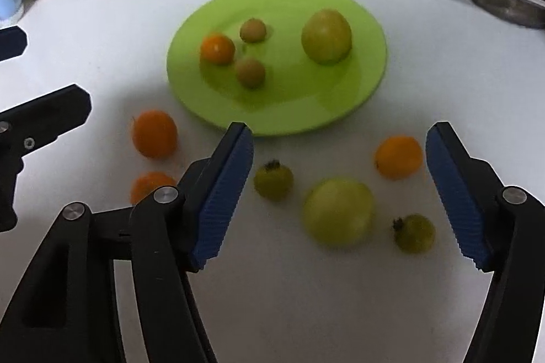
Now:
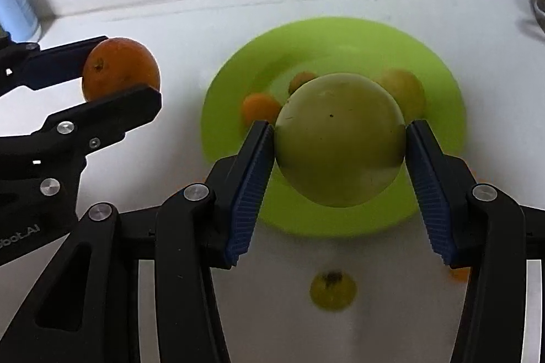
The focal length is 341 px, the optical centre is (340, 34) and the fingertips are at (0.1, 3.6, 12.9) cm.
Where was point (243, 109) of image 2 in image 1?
[201, 56]
